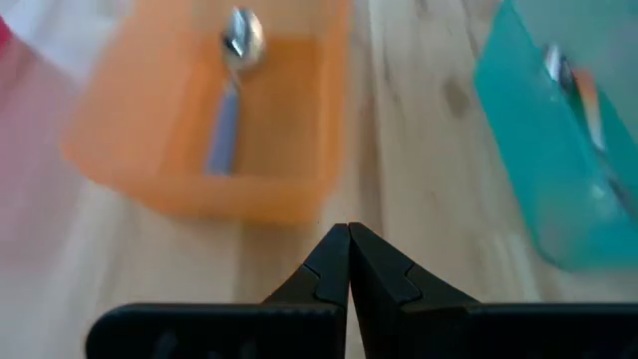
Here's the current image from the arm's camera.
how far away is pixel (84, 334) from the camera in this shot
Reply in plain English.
Relative to the camera, pixel (84, 334) sits at a depth of 16 centimeters.

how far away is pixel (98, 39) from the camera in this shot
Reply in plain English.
Relative to the camera, pixel (98, 39) sits at a depth of 26 centimeters.

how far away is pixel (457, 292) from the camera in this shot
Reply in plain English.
Relative to the camera, pixel (457, 292) sits at a depth of 6 centimeters.

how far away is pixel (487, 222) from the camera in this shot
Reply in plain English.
Relative to the camera, pixel (487, 222) sits at a depth of 20 centimeters.

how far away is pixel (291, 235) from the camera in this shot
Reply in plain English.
Relative to the camera, pixel (291, 235) sits at a depth of 19 centimeters.

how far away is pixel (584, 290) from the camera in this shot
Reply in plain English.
Relative to the camera, pixel (584, 290) sits at a depth of 19 centimeters.

